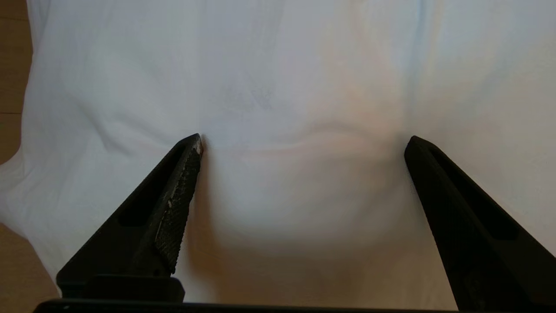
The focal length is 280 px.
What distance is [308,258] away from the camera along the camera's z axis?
4.20 inches

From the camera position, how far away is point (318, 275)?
0.106 m

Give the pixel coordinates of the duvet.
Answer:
(295, 78)
